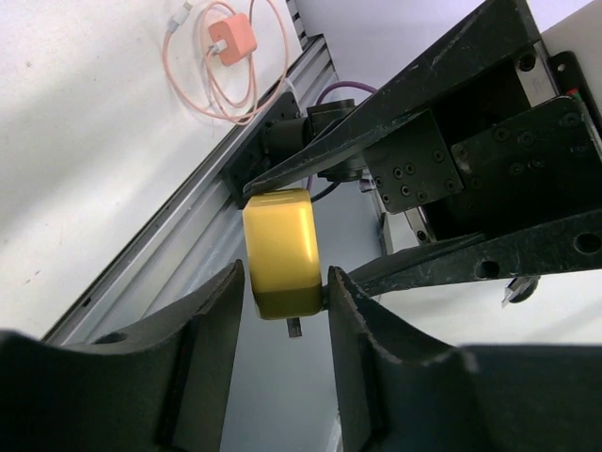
Find the distance between the surface at <89, 304> and the camera. 27.5 centimetres or so.
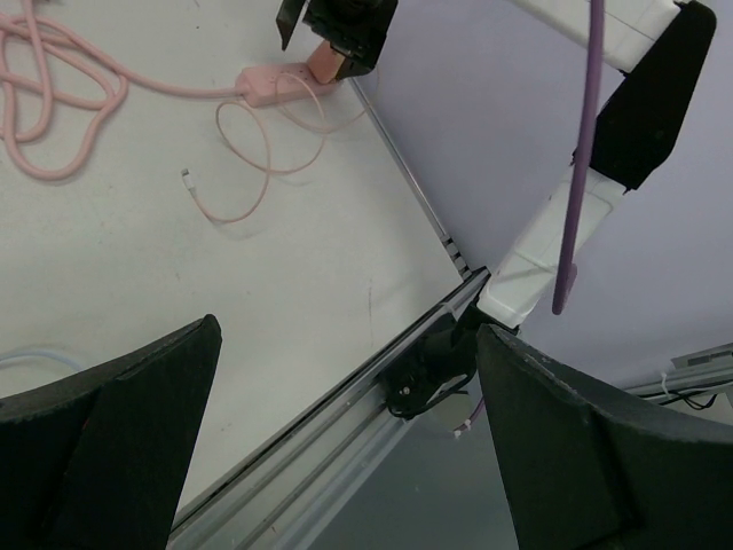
Find the distance between the surface at <601, 399> and the camera. 8.3 centimetres or so.
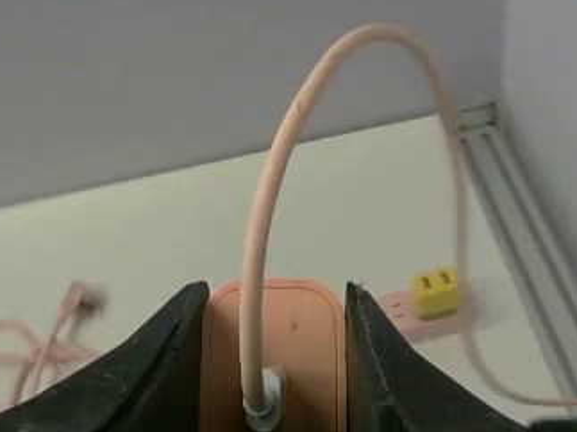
Find the distance between the surface at <392, 165> and the camera. 84.9 centimetres or so.
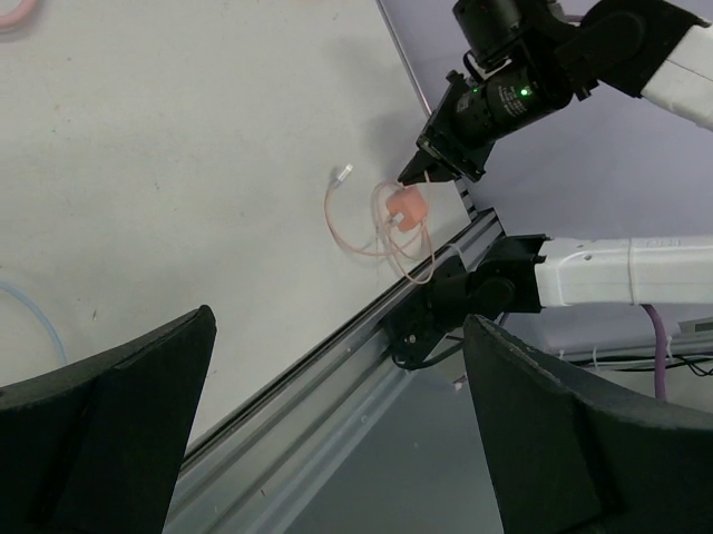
Find the distance between the surface at <661, 121> and the camera. 58.6 centimetres or so.
